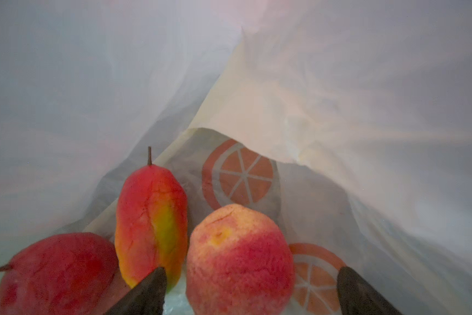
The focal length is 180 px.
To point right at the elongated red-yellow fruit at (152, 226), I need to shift 6.2 cm left and 0.6 cm up.
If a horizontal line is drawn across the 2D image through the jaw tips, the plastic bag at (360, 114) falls above it.
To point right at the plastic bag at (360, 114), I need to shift 8.7 cm right and 5.8 cm up.
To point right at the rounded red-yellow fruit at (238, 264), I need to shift 0.7 cm left and 0.7 cm up.
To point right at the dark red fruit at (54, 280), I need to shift 12.5 cm left and 2.3 cm down.
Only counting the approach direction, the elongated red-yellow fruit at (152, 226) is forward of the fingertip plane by 2.4 cm.
